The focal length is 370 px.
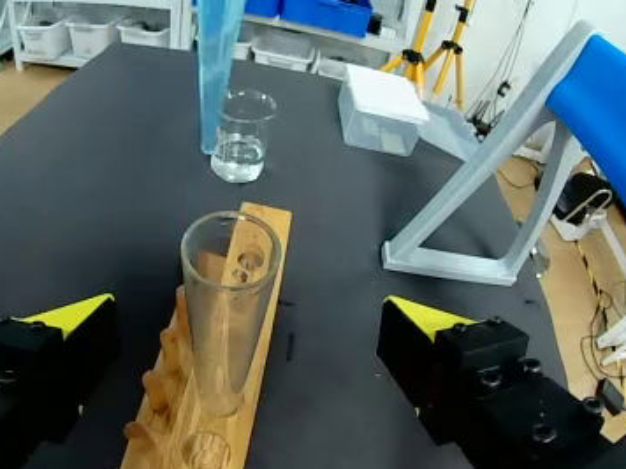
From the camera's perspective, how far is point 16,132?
345mm

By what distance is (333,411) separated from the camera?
0.253m

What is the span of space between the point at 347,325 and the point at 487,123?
8.481ft

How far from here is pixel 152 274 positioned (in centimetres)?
28.9

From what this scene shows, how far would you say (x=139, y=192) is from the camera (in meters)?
0.342

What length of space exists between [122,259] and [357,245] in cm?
22.2

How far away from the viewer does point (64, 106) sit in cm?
40.2

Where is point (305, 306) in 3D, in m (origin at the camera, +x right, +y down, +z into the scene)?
(-0.006, 0.061, 0.310)

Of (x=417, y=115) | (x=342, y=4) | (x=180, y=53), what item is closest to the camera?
(x=417, y=115)

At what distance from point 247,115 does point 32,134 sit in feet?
0.915

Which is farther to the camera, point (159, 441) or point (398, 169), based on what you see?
point (398, 169)

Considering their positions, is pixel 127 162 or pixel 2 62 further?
pixel 2 62

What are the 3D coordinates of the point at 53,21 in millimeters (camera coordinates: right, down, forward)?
(-1683, -1358, 1694)

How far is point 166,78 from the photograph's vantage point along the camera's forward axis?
1.666 ft

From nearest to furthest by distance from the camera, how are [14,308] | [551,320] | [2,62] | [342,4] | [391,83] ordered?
1. [14,308]
2. [551,320]
3. [391,83]
4. [342,4]
5. [2,62]

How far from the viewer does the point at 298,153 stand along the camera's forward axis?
448 mm

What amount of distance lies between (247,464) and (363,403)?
96 millimetres

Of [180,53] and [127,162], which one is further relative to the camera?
[180,53]

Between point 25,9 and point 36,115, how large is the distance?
2.220 m

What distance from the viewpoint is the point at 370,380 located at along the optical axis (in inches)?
10.89

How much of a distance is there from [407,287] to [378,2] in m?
2.122

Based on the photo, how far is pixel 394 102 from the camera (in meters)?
0.468

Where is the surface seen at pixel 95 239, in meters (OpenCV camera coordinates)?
(-0.192, 0.011, 0.292)
